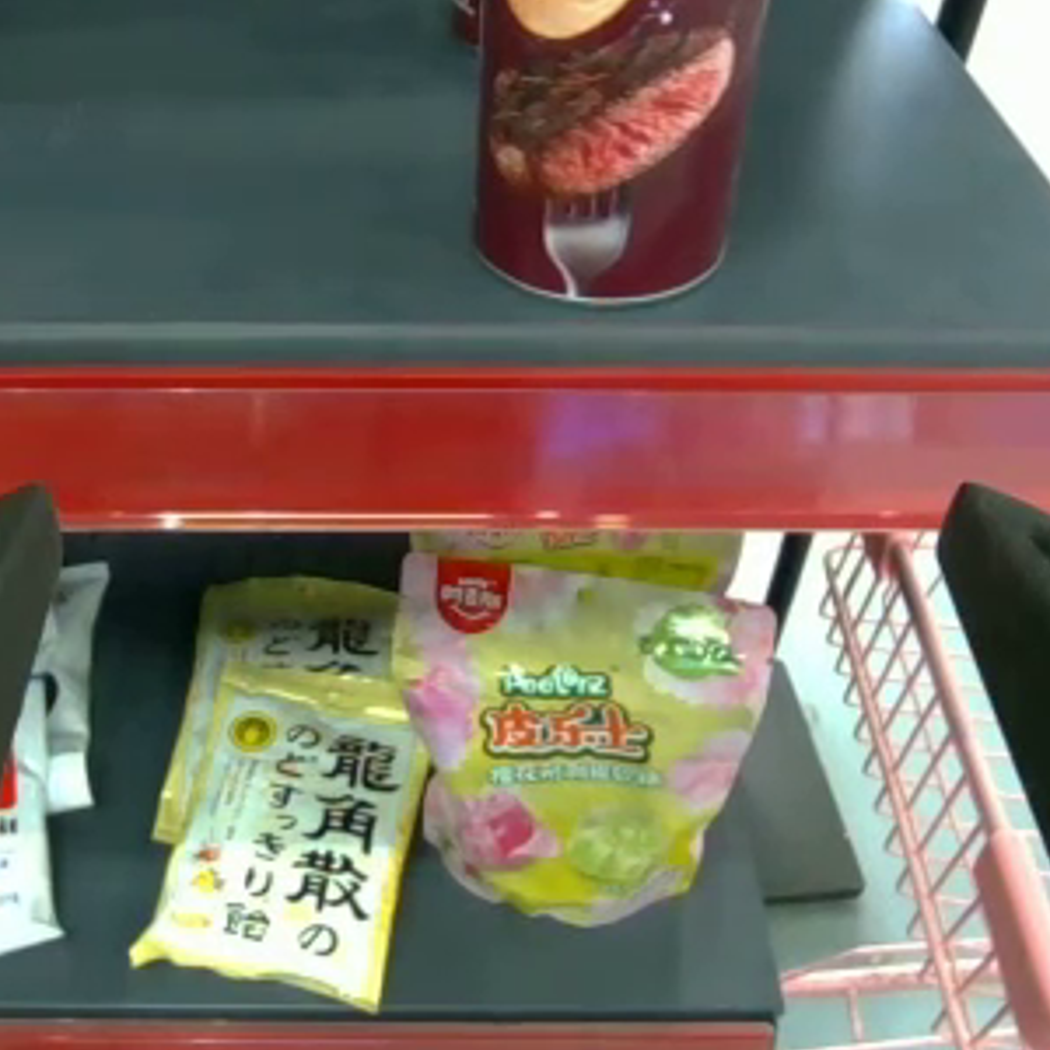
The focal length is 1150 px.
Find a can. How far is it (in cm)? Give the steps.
Location: (624, 15)
Edges: (482, 116), (744, 119)
Size in pixels = √((744 − 482)² + (119 − 116)²) = 262 px
True size ≈ 5.8 cm
Depth = focal length × true size / size in pixels = 1150 × 5.8 / 262 = 25.5 cm
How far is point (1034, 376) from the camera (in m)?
0.271
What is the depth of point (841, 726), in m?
1.321
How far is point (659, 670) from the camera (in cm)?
51.0
